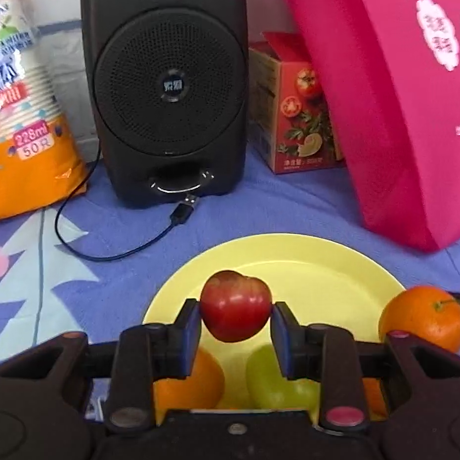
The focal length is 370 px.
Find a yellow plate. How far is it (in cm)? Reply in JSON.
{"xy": [321, 270], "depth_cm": 26.9}
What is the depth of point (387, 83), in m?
0.231
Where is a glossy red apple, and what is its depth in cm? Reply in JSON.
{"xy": [235, 312], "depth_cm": 14.2}
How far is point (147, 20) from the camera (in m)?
0.228
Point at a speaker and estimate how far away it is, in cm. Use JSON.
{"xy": [165, 72], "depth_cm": 25.4}
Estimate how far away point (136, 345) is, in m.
0.089
